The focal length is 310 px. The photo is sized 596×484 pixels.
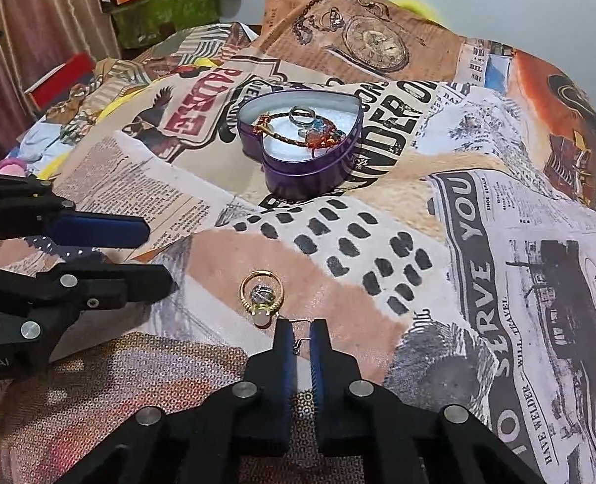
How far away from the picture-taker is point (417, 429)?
0.061m

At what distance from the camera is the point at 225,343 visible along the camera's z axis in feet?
0.376

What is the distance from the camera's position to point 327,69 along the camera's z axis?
42.9cm

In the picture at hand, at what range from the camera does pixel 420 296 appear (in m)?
0.131

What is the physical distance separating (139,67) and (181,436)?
3.351 ft

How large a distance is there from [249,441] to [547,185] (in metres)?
0.311

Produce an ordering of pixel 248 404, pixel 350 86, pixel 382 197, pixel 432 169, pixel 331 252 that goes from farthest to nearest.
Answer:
1. pixel 350 86
2. pixel 432 169
3. pixel 382 197
4. pixel 331 252
5. pixel 248 404

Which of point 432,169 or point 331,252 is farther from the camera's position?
point 432,169

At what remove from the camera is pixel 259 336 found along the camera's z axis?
0.387ft

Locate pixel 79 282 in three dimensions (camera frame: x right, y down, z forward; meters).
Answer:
(-0.082, 0.014, 0.092)

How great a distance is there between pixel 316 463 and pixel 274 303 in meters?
0.067

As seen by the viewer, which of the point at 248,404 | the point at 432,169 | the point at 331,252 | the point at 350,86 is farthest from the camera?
the point at 350,86

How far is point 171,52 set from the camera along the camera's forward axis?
2.758ft

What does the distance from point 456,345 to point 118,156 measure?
293 millimetres

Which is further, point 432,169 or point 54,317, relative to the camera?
point 432,169

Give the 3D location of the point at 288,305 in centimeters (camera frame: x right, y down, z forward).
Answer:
(-0.4, 2.7, 12.6)

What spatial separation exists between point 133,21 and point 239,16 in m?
0.588

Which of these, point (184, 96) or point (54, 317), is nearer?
point (54, 317)

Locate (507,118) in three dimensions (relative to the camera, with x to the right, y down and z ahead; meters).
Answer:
(0.253, -0.153, 0.284)

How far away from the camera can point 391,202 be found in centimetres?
16.3

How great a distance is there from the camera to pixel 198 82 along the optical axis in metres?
0.295

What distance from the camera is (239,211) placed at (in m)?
0.210

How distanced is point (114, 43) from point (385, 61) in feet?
5.394
